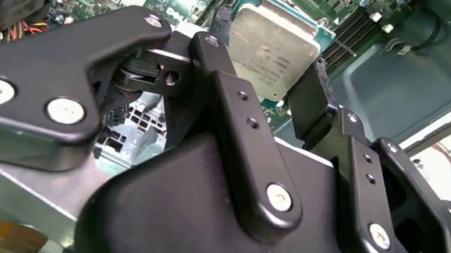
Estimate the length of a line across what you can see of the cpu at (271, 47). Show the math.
Actual span ≈ 4.3 cm
Endpoints: (232, 21), (306, 70)
Span in the image = √((306 − 232)² + (70 − 21)²) = 89 px
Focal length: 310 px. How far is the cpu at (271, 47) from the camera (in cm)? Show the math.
Distance from the camera = focal length × actual span / span in the image = 310 × 4.3 / 89 = 15.0 cm
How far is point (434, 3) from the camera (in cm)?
30.3
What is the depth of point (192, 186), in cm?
6.7
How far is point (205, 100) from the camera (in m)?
0.094
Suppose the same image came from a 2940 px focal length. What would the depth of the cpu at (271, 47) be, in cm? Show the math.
Distance from the camera = focal length × actual span / span in the image = 2940 × 4.3 / 89 = 142.0 cm
